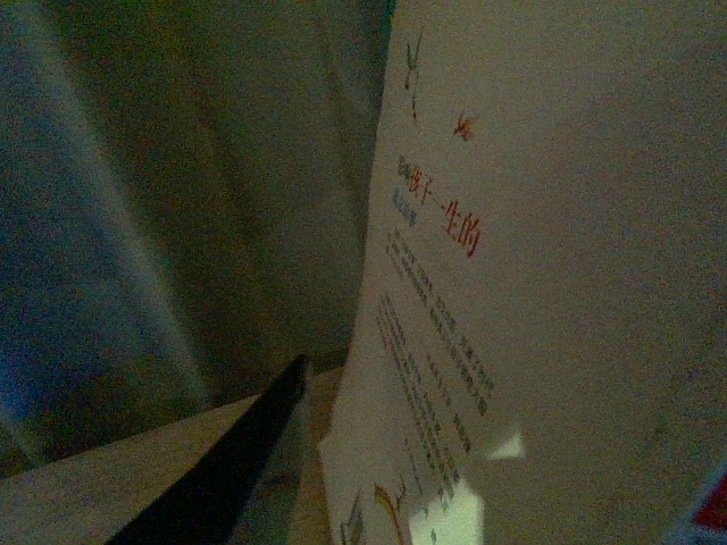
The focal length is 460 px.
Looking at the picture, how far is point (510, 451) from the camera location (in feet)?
0.23

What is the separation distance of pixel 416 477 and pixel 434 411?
0.79 inches

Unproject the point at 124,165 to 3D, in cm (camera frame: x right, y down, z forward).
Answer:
(-17.1, -8.0, 32.2)

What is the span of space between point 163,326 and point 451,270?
1.127 feet

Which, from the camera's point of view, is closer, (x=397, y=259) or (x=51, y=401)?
(x=397, y=259)

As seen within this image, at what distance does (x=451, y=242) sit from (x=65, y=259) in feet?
1.12

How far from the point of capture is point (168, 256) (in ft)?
1.17

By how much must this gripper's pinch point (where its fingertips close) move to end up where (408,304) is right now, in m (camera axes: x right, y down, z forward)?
(0.003, -0.014, 0.013)

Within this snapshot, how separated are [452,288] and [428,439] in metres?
0.04

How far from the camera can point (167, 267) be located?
1.181 feet

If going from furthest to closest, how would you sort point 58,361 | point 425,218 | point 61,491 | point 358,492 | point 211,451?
point 58,361 > point 61,491 > point 358,492 > point 425,218 > point 211,451

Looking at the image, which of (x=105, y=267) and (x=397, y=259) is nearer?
(x=397, y=259)

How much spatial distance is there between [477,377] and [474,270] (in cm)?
1.9

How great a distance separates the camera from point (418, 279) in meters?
0.11

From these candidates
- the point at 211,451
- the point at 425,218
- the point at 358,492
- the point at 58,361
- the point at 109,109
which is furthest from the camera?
the point at 58,361

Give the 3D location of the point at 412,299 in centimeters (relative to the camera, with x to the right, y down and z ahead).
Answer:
(1.2, 0.5, 11.1)

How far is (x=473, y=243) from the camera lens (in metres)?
0.08

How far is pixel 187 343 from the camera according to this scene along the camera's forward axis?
0.39m

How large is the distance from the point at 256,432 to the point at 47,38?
0.32 meters

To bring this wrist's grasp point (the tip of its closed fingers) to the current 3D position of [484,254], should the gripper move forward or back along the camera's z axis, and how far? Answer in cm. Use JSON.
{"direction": "back", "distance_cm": 2.2}

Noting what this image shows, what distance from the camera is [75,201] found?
0.32m

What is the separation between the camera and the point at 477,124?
0.270 ft

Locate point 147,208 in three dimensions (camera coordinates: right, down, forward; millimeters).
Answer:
(-162, -52, 339)

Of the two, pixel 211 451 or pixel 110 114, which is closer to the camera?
pixel 211 451

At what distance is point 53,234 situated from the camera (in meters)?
0.33

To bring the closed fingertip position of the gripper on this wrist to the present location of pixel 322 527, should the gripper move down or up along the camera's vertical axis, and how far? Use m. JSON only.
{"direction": "down", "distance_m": 0.089}

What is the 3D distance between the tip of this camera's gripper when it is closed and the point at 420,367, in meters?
0.005
